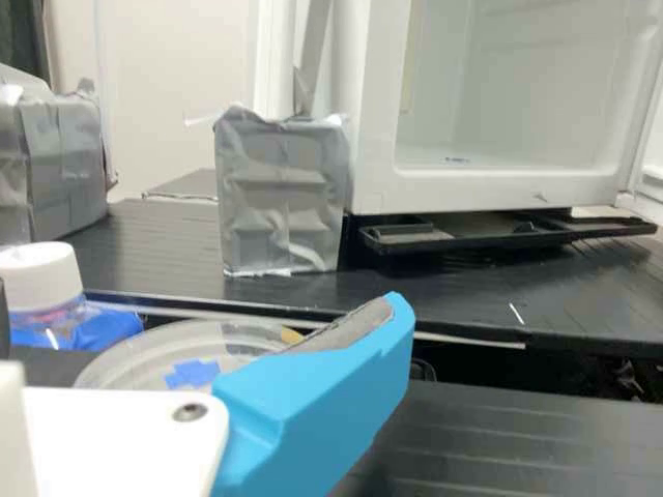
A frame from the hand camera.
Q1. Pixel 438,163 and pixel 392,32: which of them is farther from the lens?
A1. Pixel 438,163

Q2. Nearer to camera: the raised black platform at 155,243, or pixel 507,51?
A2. The raised black platform at 155,243

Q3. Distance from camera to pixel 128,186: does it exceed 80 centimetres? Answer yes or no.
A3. Yes

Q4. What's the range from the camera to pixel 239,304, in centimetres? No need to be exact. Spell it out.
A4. Thirty centimetres

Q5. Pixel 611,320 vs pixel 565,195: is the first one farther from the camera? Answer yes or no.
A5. No

